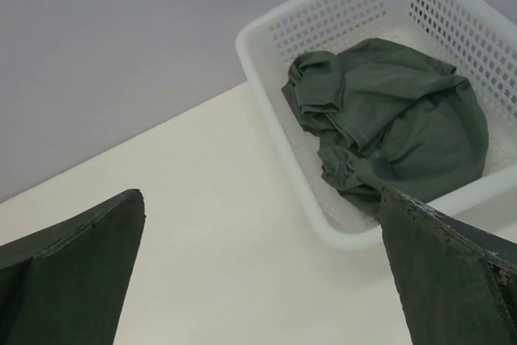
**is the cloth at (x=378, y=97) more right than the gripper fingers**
yes

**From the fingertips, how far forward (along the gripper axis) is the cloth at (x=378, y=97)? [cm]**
27 cm

